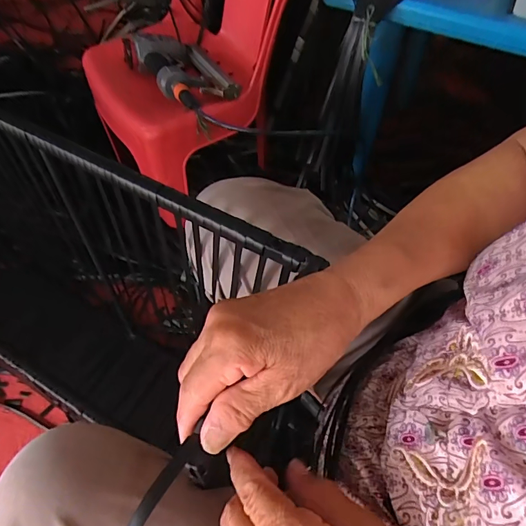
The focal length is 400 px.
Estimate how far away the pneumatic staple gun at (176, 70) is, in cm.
77.7
